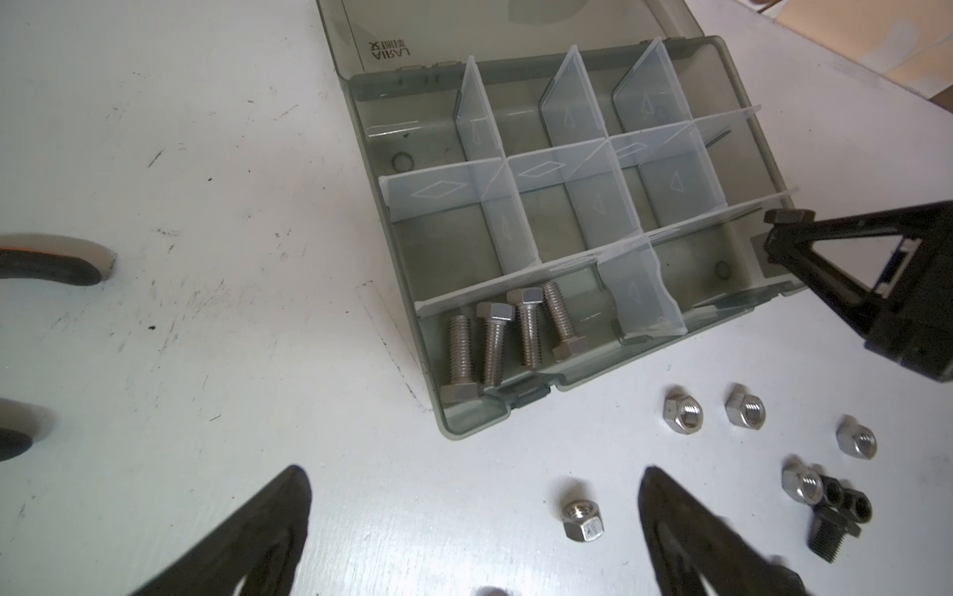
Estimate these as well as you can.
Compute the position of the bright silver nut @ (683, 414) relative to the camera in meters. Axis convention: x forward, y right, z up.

(0.247, 0.155, -0.083)

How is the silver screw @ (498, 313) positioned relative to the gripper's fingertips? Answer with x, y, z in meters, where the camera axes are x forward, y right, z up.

(0.110, 0.014, 0.040)

